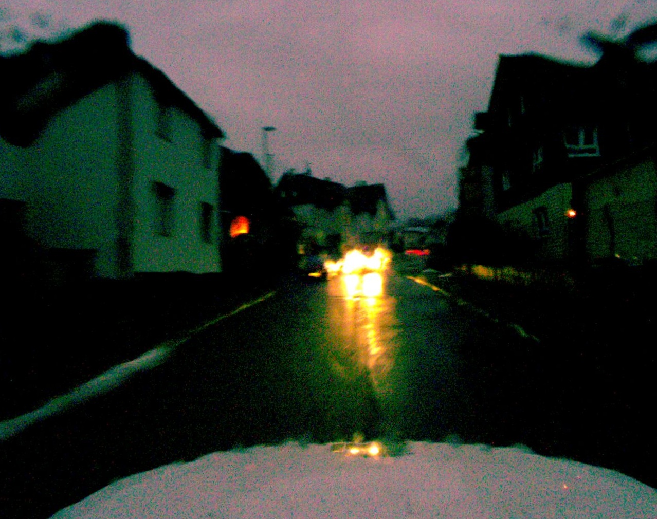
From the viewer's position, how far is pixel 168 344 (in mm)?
8648

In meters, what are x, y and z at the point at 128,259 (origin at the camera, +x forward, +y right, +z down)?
(11.80, -4.57, -0.01)

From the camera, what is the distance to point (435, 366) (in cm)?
657

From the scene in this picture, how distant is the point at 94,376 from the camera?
6.40 m

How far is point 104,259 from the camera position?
1214 cm

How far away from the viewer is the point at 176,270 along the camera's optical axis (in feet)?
46.0

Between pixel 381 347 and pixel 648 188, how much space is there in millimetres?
8728

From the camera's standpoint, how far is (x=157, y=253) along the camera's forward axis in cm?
1286

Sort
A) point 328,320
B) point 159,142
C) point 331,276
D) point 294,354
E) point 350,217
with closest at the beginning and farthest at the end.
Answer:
point 294,354 < point 328,320 < point 159,142 < point 331,276 < point 350,217

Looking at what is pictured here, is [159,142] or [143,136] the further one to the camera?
[159,142]

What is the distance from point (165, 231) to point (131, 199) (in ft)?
6.02

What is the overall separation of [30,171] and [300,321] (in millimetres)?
8131

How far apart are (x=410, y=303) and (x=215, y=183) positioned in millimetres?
7968

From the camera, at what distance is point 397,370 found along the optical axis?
6.53 metres

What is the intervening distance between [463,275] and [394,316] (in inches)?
575

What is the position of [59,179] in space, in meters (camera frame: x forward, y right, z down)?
(12.86, -6.65, -1.97)

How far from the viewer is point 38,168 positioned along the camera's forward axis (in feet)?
43.4

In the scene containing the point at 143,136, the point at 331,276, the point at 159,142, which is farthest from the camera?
the point at 331,276

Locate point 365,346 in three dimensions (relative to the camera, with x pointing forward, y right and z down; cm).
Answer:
(821, 63, 141)

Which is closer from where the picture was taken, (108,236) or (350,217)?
(108,236)

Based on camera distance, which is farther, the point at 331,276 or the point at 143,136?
the point at 331,276

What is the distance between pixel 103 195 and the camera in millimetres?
12223

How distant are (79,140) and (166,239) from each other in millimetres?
3102
